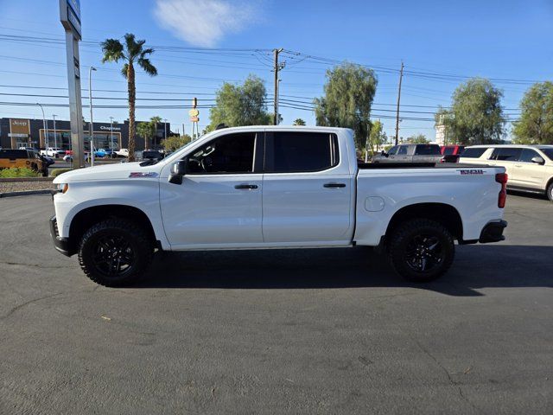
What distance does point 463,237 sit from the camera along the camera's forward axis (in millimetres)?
5184

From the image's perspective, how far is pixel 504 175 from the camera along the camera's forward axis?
511 cm

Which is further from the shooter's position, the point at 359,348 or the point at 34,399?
the point at 359,348

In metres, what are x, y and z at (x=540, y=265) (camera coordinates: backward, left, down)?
(-6.05, -4.01, 0.89)

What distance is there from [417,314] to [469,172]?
2.01 m

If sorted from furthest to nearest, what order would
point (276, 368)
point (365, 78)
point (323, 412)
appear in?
point (365, 78) > point (276, 368) > point (323, 412)

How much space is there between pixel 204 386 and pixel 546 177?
45.9 feet

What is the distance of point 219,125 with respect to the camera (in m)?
5.40

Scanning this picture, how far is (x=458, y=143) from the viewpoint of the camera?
51.4 meters

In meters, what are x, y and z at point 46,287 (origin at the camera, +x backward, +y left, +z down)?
(-4.95, 2.86, 0.99)

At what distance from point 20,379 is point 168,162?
270cm

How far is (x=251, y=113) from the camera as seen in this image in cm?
5056

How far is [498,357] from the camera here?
3334 millimetres

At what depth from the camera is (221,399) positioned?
2766 millimetres

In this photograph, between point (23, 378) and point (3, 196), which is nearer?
point (23, 378)

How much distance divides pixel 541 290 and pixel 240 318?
3778 mm

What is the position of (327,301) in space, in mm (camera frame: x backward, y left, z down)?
(-4566, -589, 1074)

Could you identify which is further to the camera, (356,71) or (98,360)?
(356,71)

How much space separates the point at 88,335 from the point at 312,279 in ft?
9.07

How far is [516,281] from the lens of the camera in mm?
5340

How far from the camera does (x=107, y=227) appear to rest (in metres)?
4.80

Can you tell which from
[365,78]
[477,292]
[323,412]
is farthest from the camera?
[365,78]

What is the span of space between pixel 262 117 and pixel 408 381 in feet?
162
